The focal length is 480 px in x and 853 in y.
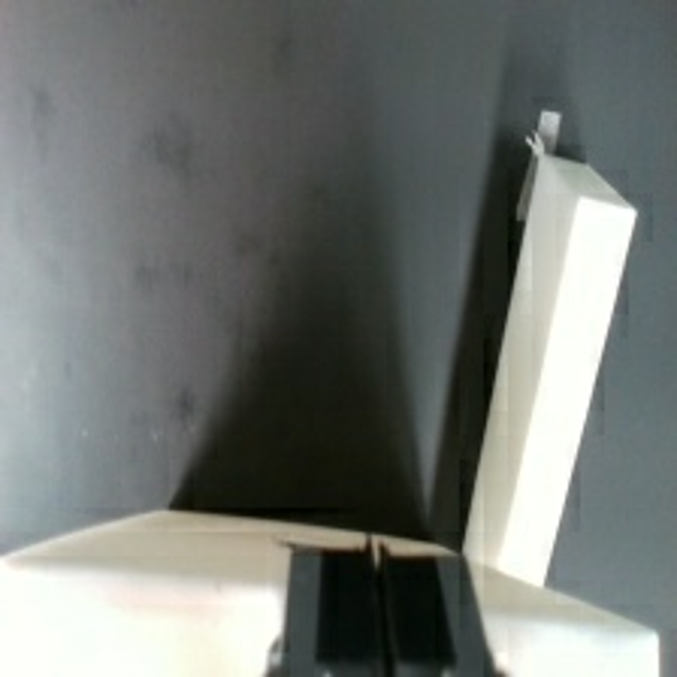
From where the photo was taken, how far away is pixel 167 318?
0.605 feet

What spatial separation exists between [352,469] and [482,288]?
0.230 feet

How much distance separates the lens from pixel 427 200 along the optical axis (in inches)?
7.11

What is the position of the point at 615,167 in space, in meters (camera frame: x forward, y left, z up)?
(0.183, -0.104, 0.036)

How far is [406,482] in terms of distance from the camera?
0.21 meters

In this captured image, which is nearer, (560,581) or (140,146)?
(140,146)

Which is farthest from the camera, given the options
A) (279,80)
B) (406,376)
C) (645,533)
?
(645,533)

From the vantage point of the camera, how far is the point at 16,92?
16.0cm

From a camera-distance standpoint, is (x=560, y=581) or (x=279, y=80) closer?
(x=279, y=80)

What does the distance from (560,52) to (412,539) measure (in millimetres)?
129

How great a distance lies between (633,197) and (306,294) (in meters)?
0.13

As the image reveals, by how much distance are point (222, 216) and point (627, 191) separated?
0.15 metres

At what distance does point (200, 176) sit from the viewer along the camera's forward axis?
0.563 feet

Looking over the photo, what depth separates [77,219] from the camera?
0.565 feet

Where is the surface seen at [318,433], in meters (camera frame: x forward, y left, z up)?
(0.203, 0.010, -0.024)

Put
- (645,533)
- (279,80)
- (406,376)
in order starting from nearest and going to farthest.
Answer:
(279,80), (406,376), (645,533)

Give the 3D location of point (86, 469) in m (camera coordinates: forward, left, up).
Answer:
(0.199, 0.106, -0.032)

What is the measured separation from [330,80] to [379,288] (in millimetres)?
49

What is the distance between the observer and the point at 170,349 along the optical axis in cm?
18.8

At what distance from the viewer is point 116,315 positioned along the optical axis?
0.599 feet

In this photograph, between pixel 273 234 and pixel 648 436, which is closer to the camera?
pixel 273 234

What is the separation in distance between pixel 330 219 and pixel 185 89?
0.185ft

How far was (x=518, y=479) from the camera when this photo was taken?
0.18 metres
